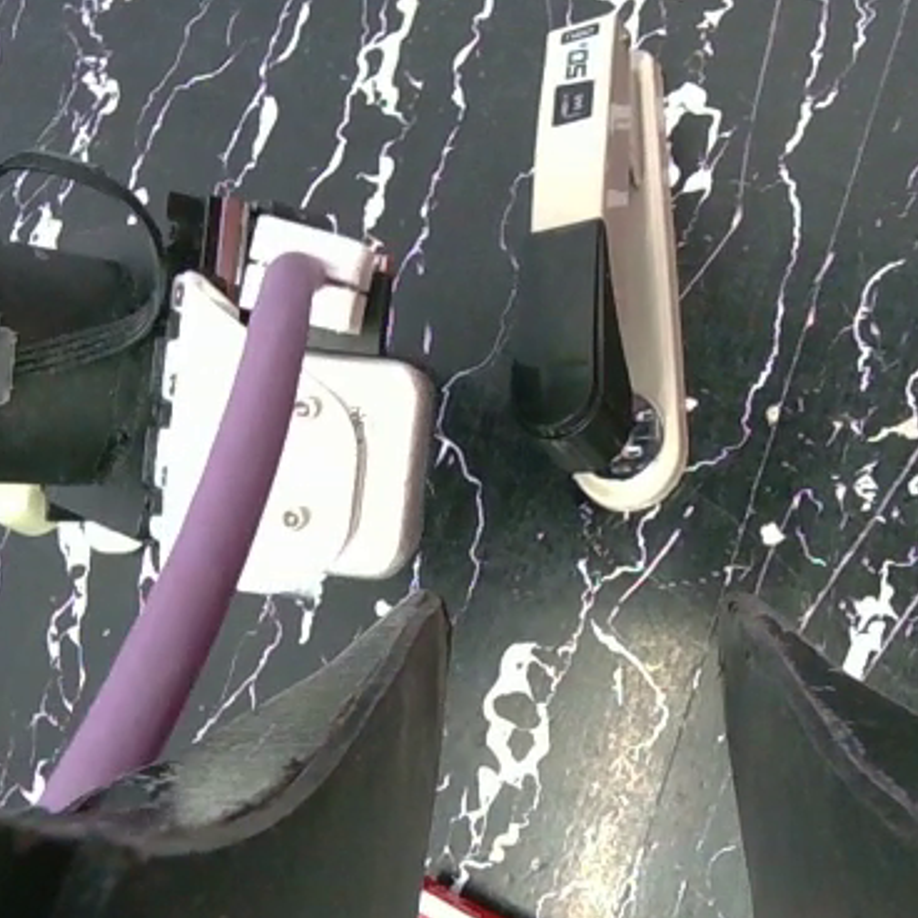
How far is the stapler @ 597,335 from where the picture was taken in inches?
10.1in

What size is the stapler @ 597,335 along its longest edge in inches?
6.0in

